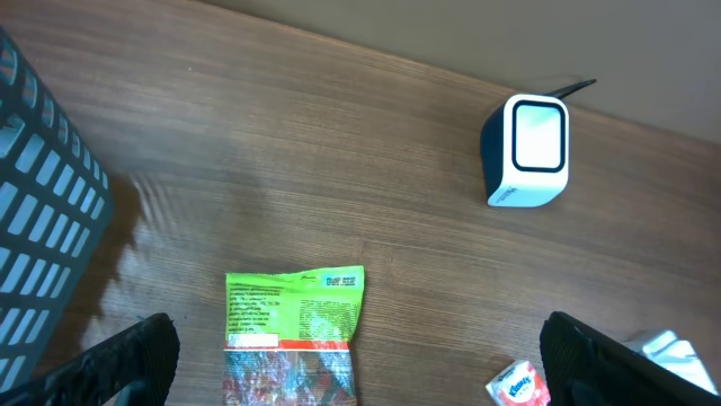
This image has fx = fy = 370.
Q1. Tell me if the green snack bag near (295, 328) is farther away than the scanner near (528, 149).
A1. No.

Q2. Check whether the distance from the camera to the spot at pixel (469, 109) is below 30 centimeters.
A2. No.

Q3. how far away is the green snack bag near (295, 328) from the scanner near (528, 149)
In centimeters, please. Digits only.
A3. 32.9

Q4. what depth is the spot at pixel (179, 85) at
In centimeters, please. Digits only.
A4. 45.2

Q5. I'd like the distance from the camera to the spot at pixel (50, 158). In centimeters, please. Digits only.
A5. 25.1

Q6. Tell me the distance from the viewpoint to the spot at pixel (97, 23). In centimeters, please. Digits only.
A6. 46.1

